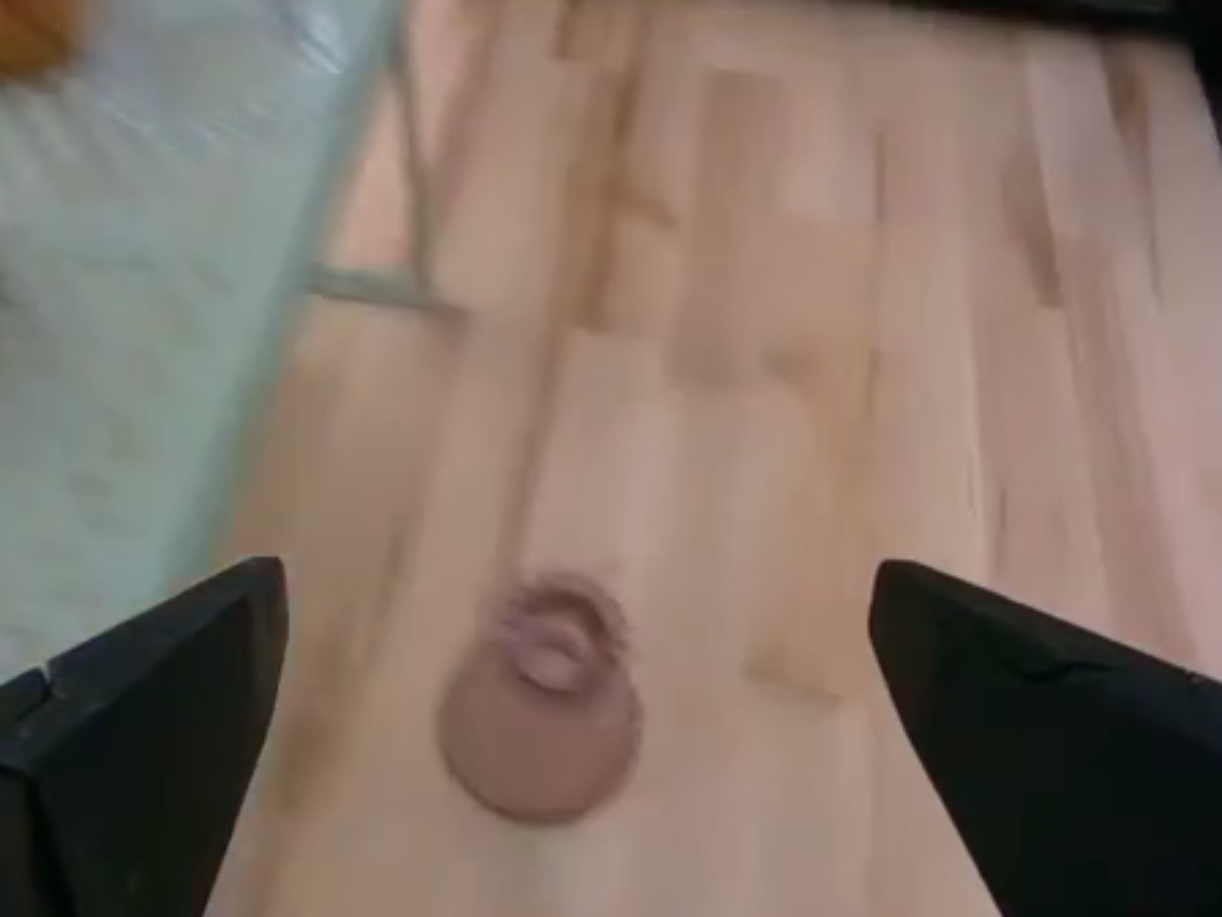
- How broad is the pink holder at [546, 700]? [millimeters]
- 71 mm.
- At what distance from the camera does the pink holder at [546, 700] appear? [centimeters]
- 31.3 cm.
